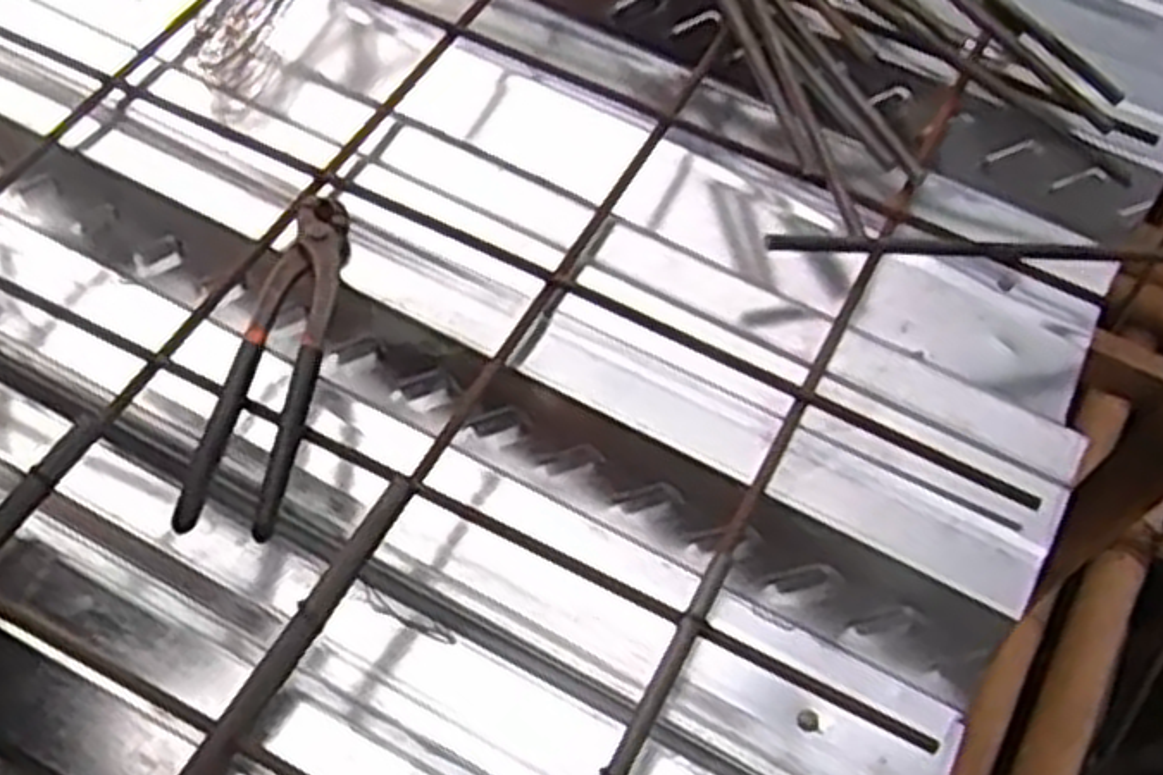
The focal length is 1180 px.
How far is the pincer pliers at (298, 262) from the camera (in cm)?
61.0
